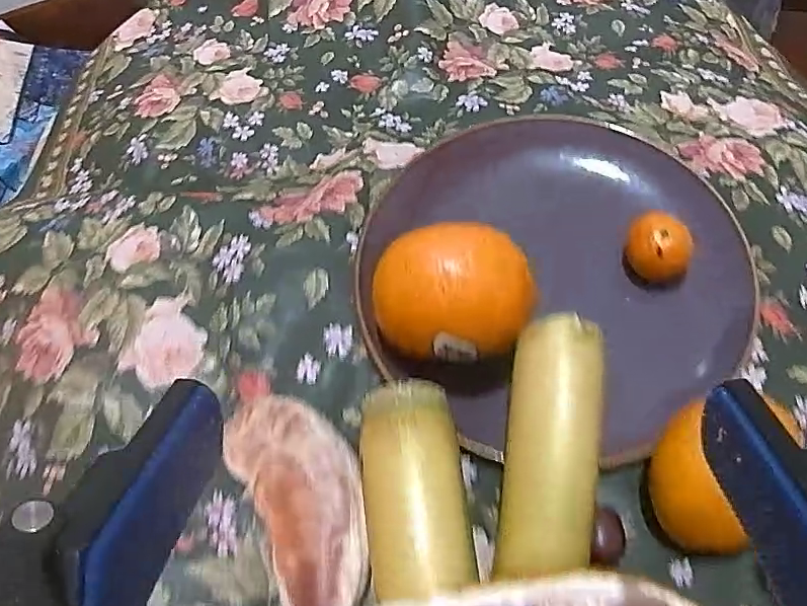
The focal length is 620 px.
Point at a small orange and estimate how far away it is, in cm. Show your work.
Pixel: (454, 289)
Edge pixels: (372, 292), (537, 292)
Apparent size = 537 - 372 = 165 px
Physical size ≈ 6.5 cm
Depth = focal length × physical size / apparent size = 620 × 6.5 / 165 = 24.4 cm
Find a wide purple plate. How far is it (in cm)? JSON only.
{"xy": [561, 184], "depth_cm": 33.3}
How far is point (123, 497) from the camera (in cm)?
7.1
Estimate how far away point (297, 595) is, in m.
0.186
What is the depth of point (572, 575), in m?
0.166
